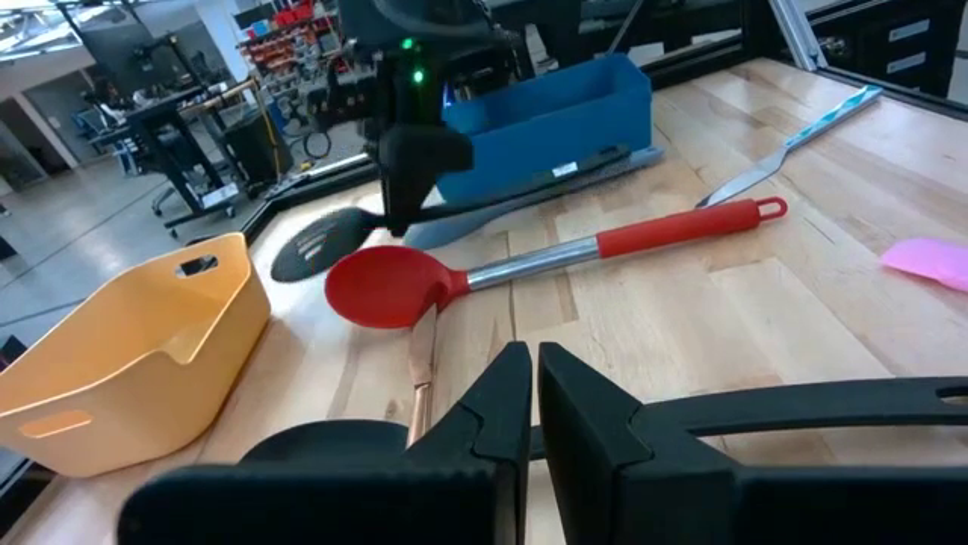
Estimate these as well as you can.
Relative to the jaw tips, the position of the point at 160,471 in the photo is lower.
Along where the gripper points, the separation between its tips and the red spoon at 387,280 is 26 centimetres.
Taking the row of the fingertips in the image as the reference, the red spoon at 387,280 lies above it.
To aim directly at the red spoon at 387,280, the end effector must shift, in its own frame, down.
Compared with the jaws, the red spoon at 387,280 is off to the left.
